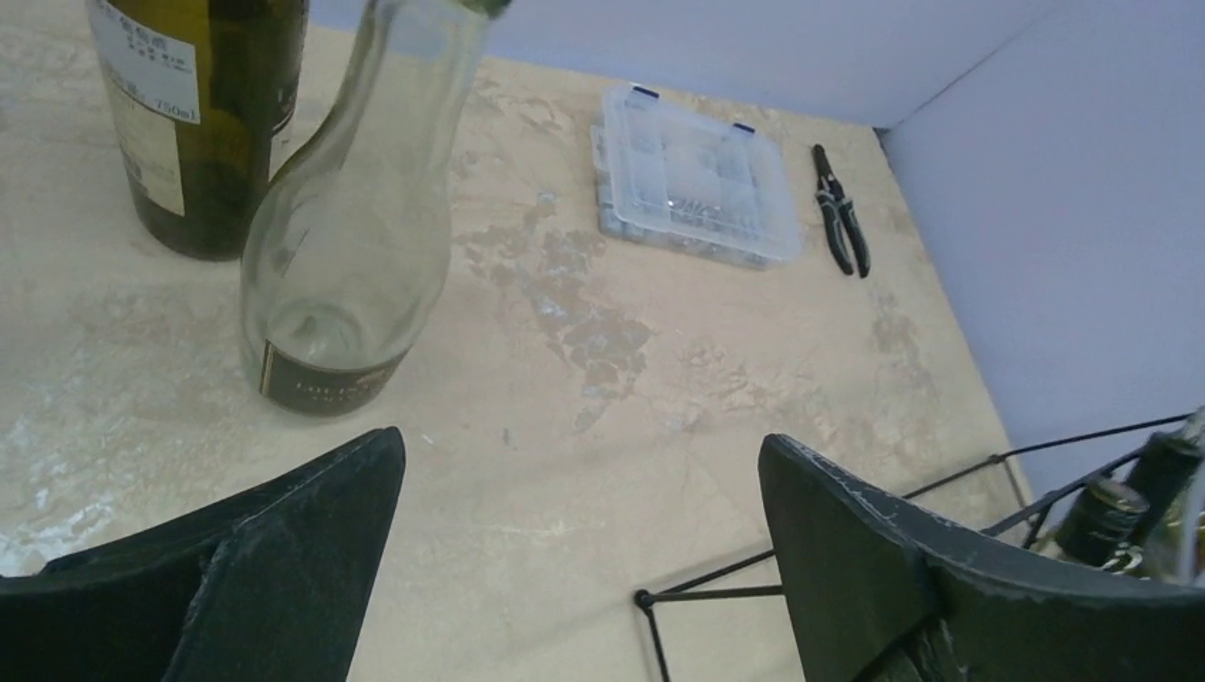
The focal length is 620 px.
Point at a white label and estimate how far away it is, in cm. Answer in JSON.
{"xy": [148, 60], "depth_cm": 22.8}
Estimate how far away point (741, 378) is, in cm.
54.6
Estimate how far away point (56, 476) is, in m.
0.294
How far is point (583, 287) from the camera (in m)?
0.494
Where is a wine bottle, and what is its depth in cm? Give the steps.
Position in the image: (348, 245)
Opposite edges: (276, 177), (449, 216)
Size in pixels = sqrt((449 - 276)^2 + (216 - 177)^2) = 177 px
Actual size ≈ 6.0 cm
Depth = focal length * actual size / size in pixels = 620 * 6.0 / 177 = 21.0 cm
